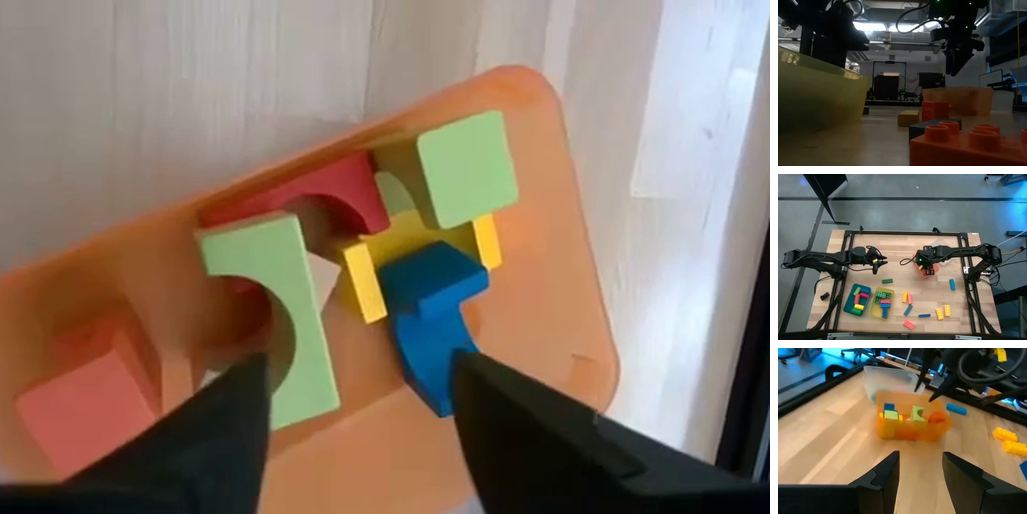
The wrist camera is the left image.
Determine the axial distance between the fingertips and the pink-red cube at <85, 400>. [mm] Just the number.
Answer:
26
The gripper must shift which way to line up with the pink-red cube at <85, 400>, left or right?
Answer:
left
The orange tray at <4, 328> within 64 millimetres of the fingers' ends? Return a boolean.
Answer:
false
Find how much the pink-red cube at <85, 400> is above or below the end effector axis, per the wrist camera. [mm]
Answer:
down: 21
